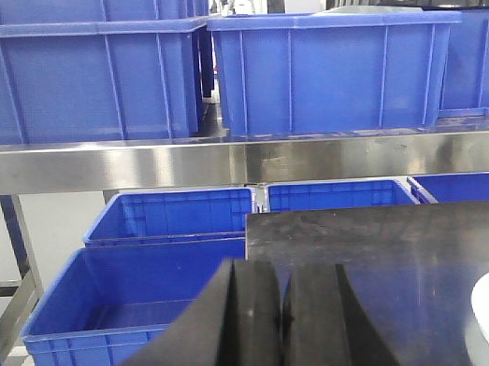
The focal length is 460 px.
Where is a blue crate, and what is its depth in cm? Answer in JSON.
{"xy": [297, 72], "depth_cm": 65.1}
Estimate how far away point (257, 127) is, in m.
0.676
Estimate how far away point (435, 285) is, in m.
0.469
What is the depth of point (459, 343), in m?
0.390
